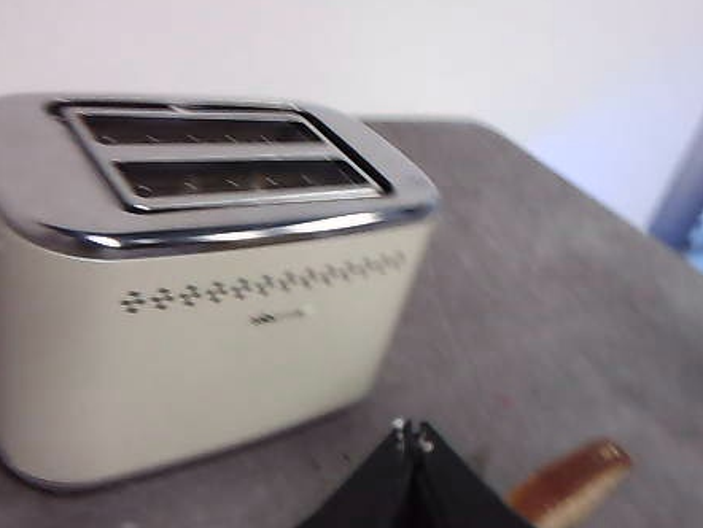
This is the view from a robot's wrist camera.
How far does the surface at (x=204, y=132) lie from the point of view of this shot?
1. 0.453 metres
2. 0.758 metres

1

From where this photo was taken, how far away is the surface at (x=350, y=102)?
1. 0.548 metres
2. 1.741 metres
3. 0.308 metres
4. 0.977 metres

4

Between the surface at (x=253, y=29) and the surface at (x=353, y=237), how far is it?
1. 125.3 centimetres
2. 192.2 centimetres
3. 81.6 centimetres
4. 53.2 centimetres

4

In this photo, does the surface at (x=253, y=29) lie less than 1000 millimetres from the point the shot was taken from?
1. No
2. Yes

2

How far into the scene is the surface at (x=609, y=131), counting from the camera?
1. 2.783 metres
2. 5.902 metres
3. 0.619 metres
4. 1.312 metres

4

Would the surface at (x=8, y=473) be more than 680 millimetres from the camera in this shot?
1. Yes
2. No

2

